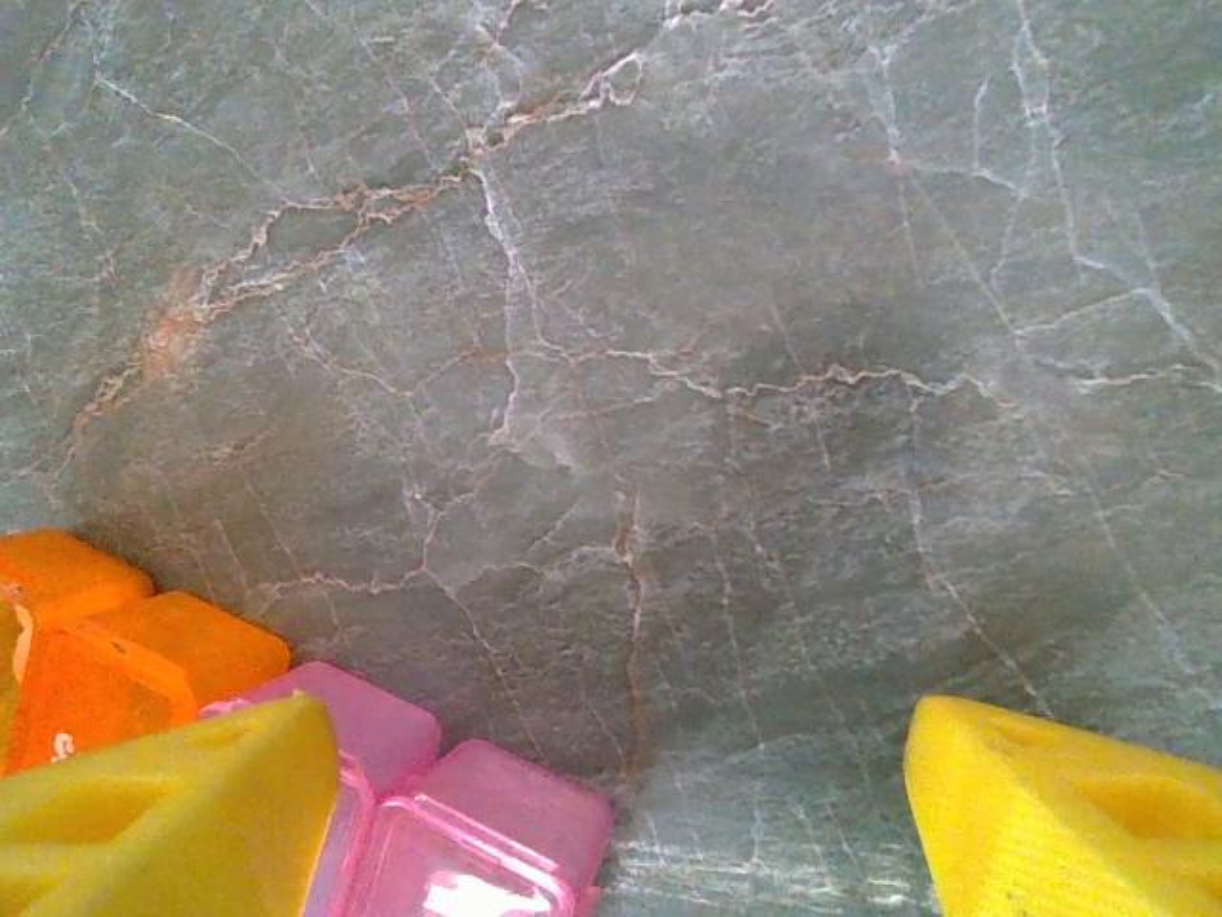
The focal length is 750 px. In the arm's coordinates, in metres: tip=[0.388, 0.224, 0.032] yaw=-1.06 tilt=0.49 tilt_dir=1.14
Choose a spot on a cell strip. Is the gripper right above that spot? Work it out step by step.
Cell strip: pixel (487, 831)
Going straight down, the gripper lands at: (649, 693)
Error right in the picture ≈ -0.016 m
Error up in the picture ≈ -0.012 m
Picture right, in the arm's axes = (cos(yaw), sin(yaw)) = (cos(-1.06), sin(-1.06)) = (0.489, -0.872)
Picture up, in the arm's axes = (-sin(yaw), cos(yaw)) = (0.872, 0.489)
Move = error right × picture right + error up × picture up = -0.016 × (0.489, -0.872) + (-0.012) × (0.872, 0.489) = (-0.018, 0.008) m
New position = tip + move = (0.388, 0.224) + (-0.018, 0.008) = (0.370, 0.232) m
Distance to move = √((-0.018)² + 0.008²) = 0.01970 m
Lined up (within 0.02 m)? 0.01970 < 0.02, so yes
